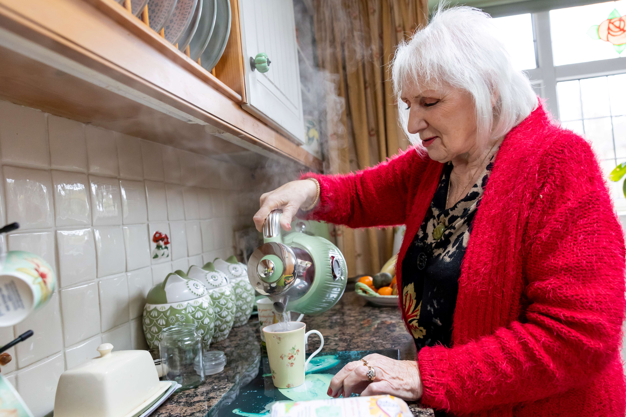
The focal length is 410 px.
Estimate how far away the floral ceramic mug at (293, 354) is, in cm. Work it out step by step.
Opposite edges: (292, 321), (292, 387)
True size ≈ 12.8 cm
Apparent size = 387 - 321 = 66 px
Distance from the camera = focal length · true size / apparent size = 410 · 12.8 / 66 = 79.5 cm
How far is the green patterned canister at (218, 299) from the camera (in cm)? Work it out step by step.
Opposite edges: (194, 265), (222, 340)
True size ≈ 21.8 cm
Apparent size = √((222 - 194)² + (340 - 265)²) = 80 px
Distance from the camera = focal length · true size / apparent size = 410 · 21.8 / 80 = 111.7 cm
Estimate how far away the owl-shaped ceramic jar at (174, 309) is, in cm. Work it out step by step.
Opposite edges: (200, 281), (150, 348)
True size ≈ 19.9 cm
Apparent size = √((200 - 150)² + (348 - 281)²) = 84 px
Distance from the camera = focal length · true size / apparent size = 410 · 19.9 / 84 = 97.1 cm
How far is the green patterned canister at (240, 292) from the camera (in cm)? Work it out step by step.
Opposite edges: (219, 258), (241, 325)
True size ≈ 22.3 cm
Apparent size = √((241 - 219)² + (325 - 258)²) = 71 px
Distance from the camera = focal length · true size / apparent size = 410 · 22.3 / 71 = 128.8 cm
